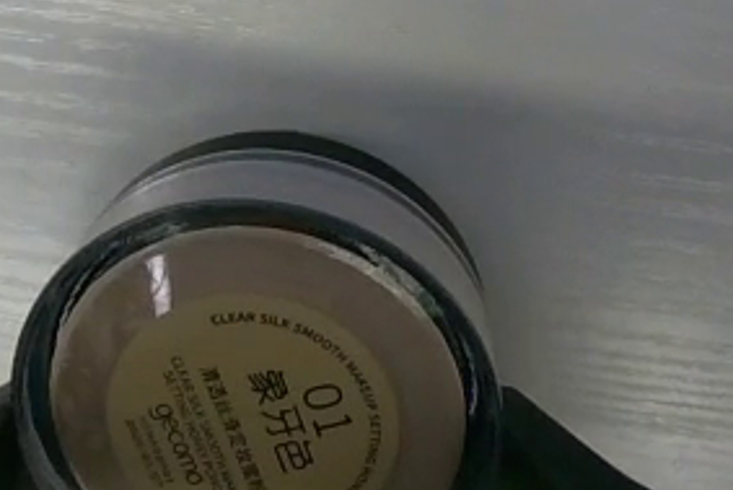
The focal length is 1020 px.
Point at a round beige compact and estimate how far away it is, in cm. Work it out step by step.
Position in the image: (257, 382)
Edge pixels: (22, 428), (482, 338)
Size in pixels = √((482 - 22)² + (428 - 338)²) = 469 px
Real size ≈ 5.6 cm
Distance = focal length · real size / size in pixels = 1020 · 5.6 / 469 = 12.2 cm
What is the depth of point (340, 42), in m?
0.133
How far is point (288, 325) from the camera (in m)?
0.116
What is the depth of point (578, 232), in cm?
14.0
